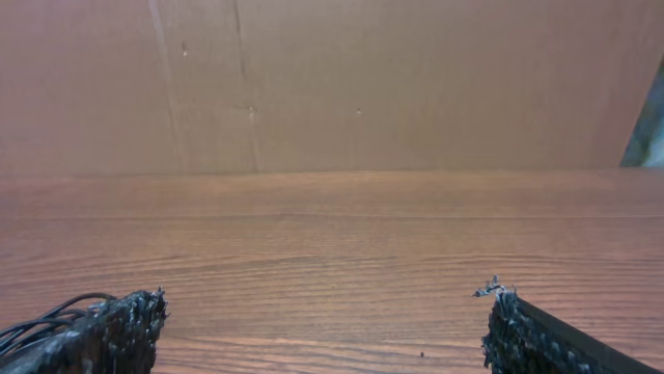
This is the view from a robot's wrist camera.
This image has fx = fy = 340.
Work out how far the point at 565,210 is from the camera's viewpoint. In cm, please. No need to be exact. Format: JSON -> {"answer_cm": 48}
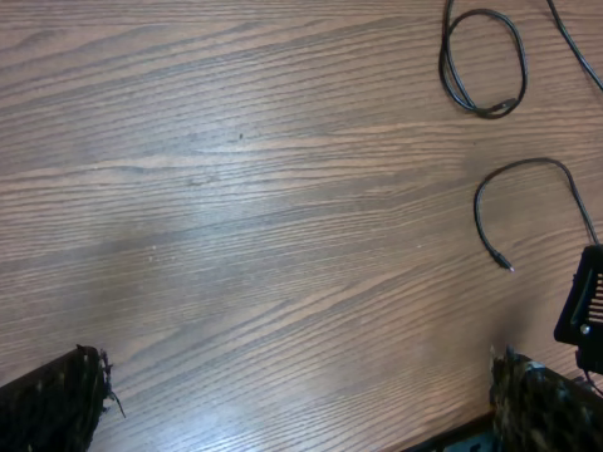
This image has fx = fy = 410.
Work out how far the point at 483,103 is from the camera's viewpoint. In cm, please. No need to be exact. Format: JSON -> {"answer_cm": 49}
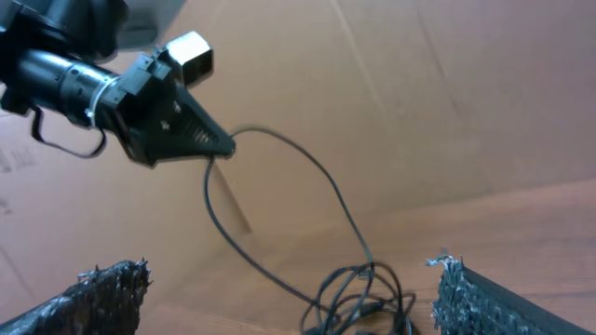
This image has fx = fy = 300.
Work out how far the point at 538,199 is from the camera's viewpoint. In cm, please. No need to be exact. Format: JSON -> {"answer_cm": 50}
